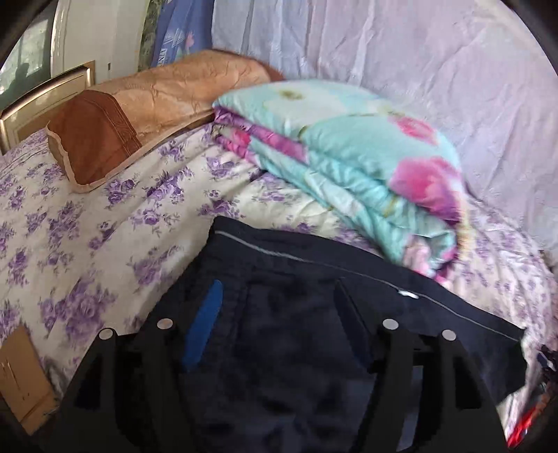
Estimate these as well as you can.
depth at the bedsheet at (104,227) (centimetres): 17.9
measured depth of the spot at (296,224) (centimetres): 24.4
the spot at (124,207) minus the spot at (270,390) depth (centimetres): 7.3
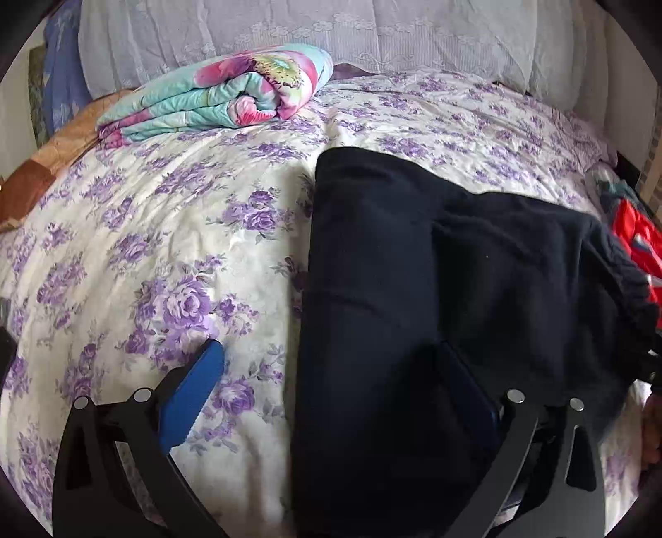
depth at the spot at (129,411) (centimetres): 5.3
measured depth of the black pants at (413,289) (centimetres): 11.1
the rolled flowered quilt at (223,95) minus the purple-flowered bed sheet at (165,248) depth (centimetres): 13.9
